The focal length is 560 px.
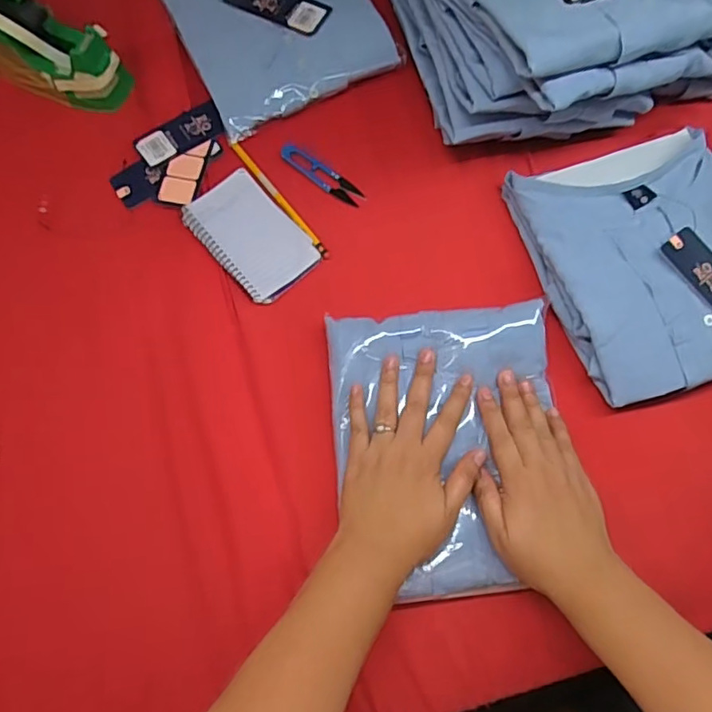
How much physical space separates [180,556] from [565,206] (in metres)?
0.501

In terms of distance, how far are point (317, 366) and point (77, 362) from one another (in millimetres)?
238

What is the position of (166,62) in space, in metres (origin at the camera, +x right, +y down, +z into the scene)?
(-0.220, -0.340, 0.648)

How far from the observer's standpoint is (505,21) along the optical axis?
48.1 centimetres

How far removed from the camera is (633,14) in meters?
0.461

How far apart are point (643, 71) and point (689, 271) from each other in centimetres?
18.5

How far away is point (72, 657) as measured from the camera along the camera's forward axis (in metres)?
0.487

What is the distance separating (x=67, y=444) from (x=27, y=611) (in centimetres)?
14.9

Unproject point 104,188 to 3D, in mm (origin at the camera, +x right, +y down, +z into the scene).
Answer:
(-272, -181, 605)

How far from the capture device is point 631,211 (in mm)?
557

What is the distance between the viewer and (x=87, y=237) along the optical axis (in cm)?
59.0

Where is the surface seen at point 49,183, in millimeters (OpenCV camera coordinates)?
(-336, -189, 613)

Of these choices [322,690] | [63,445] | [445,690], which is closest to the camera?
[322,690]

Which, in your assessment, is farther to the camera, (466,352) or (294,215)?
(294,215)

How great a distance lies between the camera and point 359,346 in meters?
0.519

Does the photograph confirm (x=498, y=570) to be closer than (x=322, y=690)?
No

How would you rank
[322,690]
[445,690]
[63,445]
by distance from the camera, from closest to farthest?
[322,690]
[445,690]
[63,445]

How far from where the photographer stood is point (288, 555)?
50.5 centimetres

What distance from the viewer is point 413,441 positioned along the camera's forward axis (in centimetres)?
49.1

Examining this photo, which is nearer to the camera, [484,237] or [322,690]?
[322,690]

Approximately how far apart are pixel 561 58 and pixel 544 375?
0.273 metres

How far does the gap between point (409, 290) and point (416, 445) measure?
158 mm

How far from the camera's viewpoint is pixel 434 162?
606 mm
